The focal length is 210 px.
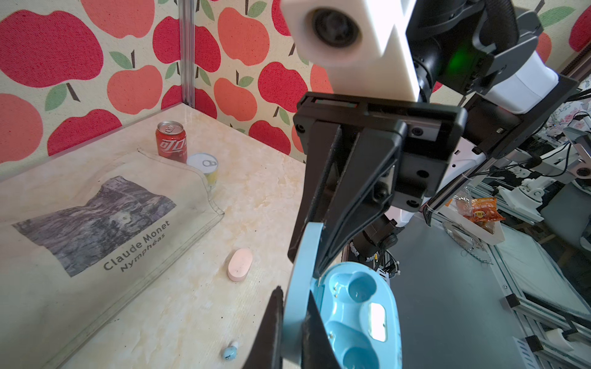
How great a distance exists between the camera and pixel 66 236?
0.30m

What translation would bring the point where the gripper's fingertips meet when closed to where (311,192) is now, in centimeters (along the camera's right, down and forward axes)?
(1.1, -4.5, 1.5)

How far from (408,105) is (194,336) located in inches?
16.41

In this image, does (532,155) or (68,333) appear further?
(532,155)

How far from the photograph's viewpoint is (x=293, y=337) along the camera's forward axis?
0.07 m

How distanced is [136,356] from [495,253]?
3.412ft

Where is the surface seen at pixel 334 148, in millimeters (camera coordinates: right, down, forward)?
(23, -16, 110)

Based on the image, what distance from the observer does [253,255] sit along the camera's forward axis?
45.9 centimetres

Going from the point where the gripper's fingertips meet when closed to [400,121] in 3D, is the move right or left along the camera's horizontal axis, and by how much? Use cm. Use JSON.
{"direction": "right", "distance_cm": 5.3}

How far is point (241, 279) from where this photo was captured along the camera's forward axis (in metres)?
0.41

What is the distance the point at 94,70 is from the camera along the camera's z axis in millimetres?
525

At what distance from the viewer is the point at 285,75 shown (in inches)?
27.34

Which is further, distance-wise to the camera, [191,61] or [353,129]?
[191,61]

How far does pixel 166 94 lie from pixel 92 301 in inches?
26.72

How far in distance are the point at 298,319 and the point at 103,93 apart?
0.76 meters

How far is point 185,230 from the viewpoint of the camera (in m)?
0.43

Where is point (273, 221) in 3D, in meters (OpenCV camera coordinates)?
(-0.048, 0.100, 0.542)

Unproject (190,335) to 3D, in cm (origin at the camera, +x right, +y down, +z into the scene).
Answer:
(-16.3, 23.5, 33.4)

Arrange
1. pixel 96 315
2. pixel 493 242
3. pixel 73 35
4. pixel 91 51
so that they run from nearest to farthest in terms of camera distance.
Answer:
pixel 96 315 → pixel 73 35 → pixel 91 51 → pixel 493 242

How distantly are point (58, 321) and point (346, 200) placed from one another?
15.70 inches

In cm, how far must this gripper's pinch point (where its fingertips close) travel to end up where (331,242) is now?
3.0

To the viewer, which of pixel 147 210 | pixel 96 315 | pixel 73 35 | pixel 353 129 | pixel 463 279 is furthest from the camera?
pixel 463 279

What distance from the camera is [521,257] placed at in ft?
2.74

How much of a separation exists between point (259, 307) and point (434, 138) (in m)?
0.40

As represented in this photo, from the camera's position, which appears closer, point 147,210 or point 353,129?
point 353,129

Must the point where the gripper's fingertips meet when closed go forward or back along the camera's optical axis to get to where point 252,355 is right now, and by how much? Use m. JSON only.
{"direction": "back", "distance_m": 0.035}

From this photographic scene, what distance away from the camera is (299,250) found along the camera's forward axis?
92mm
